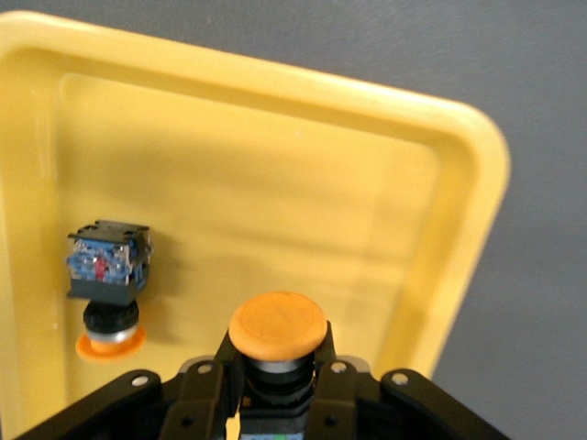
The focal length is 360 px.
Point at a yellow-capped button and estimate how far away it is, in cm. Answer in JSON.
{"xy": [280, 325], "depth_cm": 13.4}
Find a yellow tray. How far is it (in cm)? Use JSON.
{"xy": [343, 192], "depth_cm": 20.7}
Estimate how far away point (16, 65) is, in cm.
16.6
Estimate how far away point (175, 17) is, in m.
0.181
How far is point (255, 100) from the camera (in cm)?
18.5
